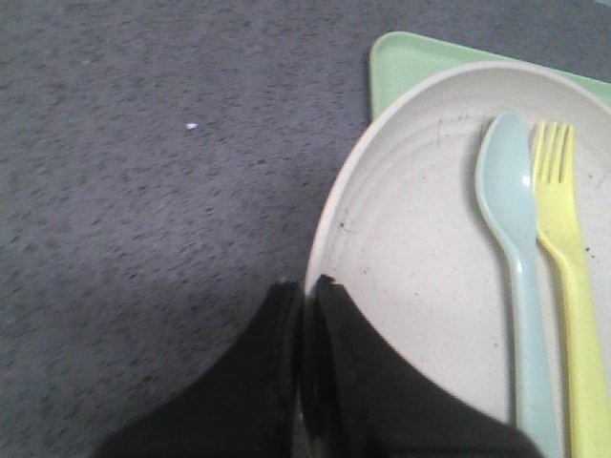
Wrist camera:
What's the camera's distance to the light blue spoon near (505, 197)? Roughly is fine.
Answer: approximately 196 mm
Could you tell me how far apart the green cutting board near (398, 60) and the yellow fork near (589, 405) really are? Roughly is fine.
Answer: approximately 274 mm
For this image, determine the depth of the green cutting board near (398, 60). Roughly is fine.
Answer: approximately 373 mm
